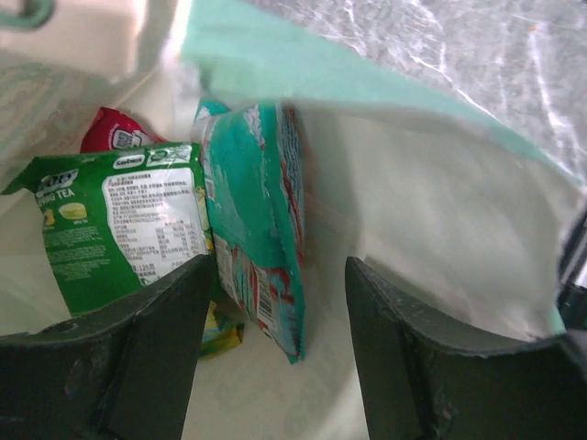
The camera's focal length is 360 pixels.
Taking point (129, 417) as the closer one, how much farther is point (405, 248)? -> approximately 7.6 in
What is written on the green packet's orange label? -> The label with text on it is white, not orange.
which is nearer, point (359, 45) or the green packet at (128, 220) -> the green packet at (128, 220)
closer one? the point at (257, 220) / point (422, 236) -> the point at (257, 220)
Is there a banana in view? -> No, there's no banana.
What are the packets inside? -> The packets are inside a pale, open bag or container.
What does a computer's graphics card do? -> It processes and renders images for display on a screen.
